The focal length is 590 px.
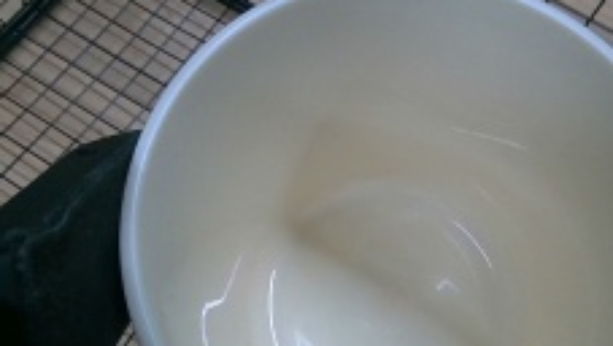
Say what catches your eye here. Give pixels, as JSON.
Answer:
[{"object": "cream cup", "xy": [417, 225]}]

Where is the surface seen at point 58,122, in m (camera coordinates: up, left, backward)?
(0.020, 0.099, -0.242)

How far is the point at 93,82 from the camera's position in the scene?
24.8 cm

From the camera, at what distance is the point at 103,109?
0.796ft

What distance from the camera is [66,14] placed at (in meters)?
0.259

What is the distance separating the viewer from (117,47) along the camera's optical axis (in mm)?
254

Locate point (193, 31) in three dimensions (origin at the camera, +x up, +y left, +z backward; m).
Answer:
(0.062, 0.049, -0.257)

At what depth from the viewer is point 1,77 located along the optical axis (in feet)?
0.816

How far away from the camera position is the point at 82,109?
0.242 meters

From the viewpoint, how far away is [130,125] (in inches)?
9.46

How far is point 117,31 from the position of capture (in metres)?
0.257
